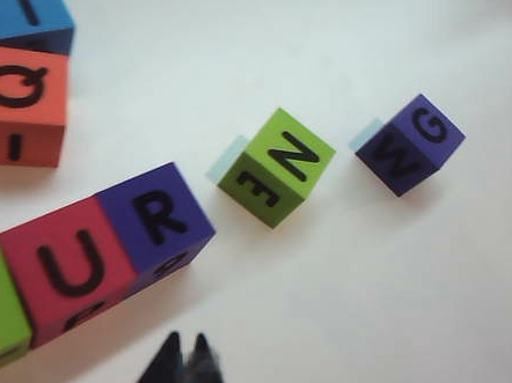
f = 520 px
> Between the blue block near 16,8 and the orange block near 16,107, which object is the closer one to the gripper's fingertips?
the orange block
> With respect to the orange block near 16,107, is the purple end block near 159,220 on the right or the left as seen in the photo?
right
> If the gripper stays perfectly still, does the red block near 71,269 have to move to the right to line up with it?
yes
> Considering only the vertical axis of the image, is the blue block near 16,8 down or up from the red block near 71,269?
up
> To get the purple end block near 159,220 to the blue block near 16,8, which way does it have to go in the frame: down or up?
up
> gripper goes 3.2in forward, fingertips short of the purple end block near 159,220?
yes
